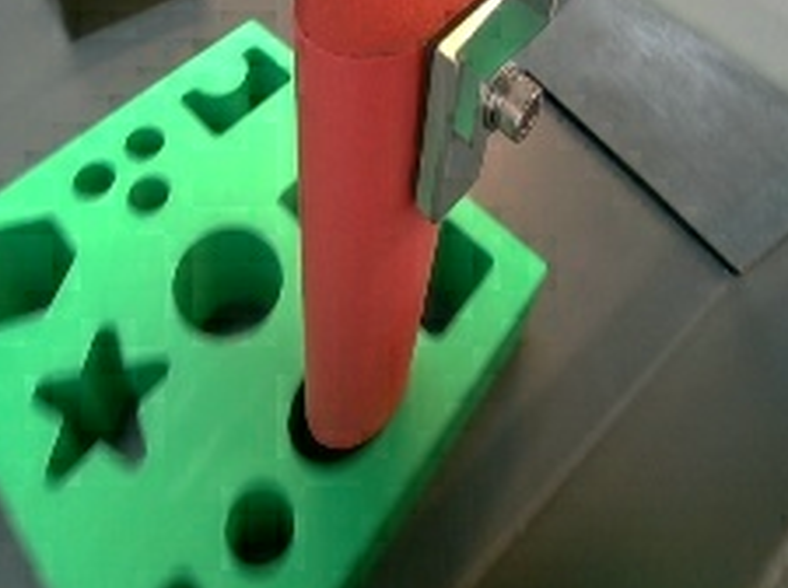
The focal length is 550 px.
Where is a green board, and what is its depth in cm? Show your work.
Pixel: (113, 334)
Edge pixels: (84, 137), (372, 550)
Span in pixels = sqrt((372 - 84)**2 + (550 - 137)**2) = 504 px
Real span ~ 22.8 cm
Distance from the camera = focal length * real span / span in pixels = 550 * 22.8 / 504 = 24.9 cm
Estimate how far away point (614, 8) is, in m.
0.40
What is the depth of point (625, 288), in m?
0.34
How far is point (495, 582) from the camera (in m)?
0.23
